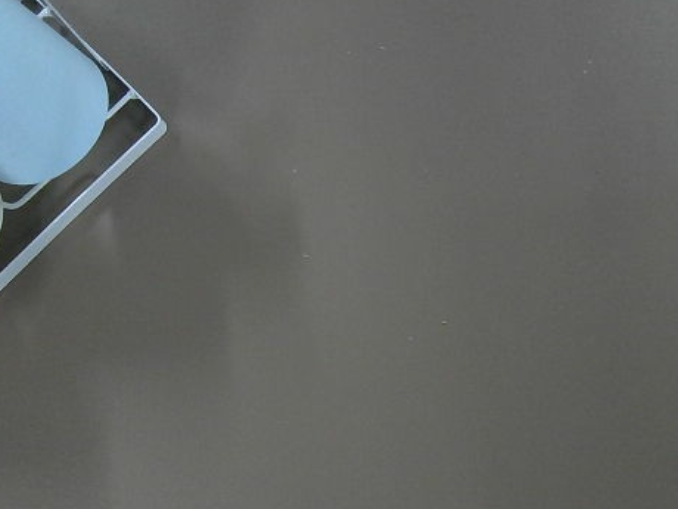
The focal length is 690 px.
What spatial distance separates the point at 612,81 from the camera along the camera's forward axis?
1.338ft

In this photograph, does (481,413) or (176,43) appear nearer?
(481,413)

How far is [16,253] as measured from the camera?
40.1 cm

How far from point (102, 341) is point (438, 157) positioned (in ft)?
0.722

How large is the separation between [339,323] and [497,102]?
0.161 meters

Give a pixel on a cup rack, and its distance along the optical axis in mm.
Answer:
(133,148), 404 mm

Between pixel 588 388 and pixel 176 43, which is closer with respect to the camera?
pixel 588 388

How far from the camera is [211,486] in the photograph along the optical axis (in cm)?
37.6

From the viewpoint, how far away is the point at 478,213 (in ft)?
1.298

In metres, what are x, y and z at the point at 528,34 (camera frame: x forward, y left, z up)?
(0.413, -0.114, 0.133)

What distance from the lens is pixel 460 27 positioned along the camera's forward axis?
1.363ft

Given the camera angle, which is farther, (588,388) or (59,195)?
(59,195)

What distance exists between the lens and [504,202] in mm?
396

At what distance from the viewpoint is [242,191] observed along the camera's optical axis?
0.404 m

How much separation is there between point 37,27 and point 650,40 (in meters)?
0.339

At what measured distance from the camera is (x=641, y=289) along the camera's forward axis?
0.385 meters

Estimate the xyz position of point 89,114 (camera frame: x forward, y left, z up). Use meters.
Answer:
(0.327, 0.117, 0.066)

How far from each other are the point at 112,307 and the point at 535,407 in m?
0.245
